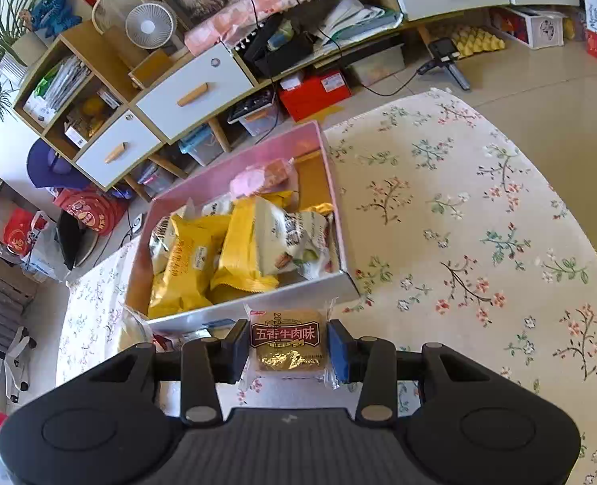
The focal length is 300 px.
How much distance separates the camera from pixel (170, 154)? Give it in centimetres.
108.9 cm.
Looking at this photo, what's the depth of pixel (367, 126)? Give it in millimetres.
334 mm.
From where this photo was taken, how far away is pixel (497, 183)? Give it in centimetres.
22.1 cm.
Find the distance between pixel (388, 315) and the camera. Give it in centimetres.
21.1 cm.
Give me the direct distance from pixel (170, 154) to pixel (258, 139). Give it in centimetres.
36.7 cm.
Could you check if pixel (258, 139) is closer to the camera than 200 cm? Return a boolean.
True
